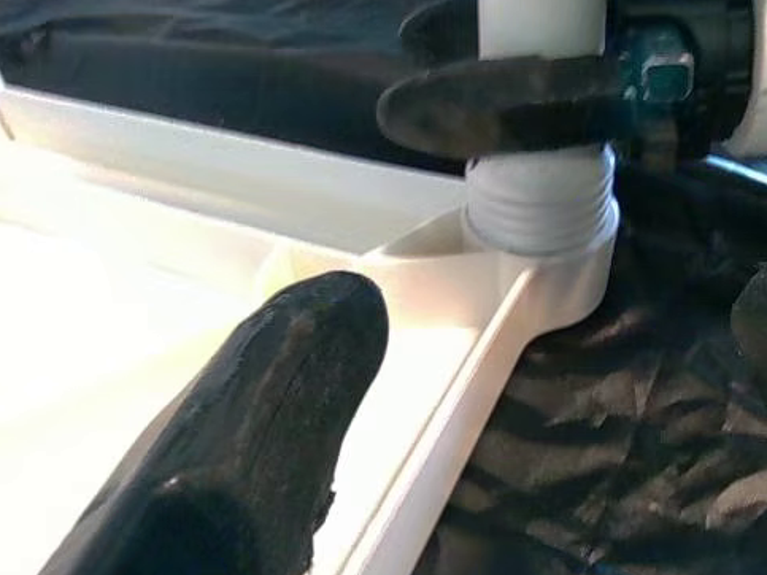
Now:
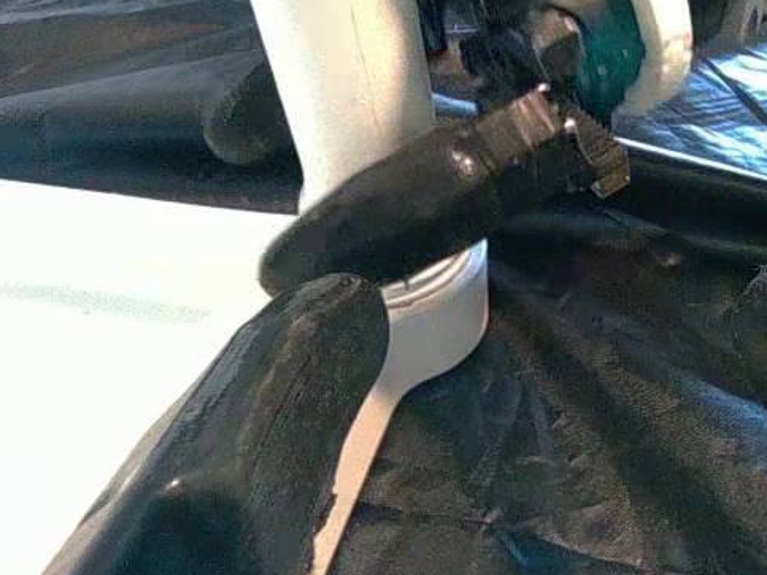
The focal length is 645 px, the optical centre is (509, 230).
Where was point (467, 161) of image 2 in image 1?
moved
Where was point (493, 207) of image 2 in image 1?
moved
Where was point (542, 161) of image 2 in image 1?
moved
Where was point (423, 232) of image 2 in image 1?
moved
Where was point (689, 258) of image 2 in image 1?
out of view
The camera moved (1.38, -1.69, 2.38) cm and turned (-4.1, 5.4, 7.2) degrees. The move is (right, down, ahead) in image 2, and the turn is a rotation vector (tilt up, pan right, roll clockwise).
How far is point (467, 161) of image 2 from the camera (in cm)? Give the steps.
Same point in image 1: it moved, so can't triangulate
Depth: about 12.3 cm
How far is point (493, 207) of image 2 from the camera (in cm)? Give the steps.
Same point in image 1: it moved, so can't triangulate
Depth: about 12.7 cm
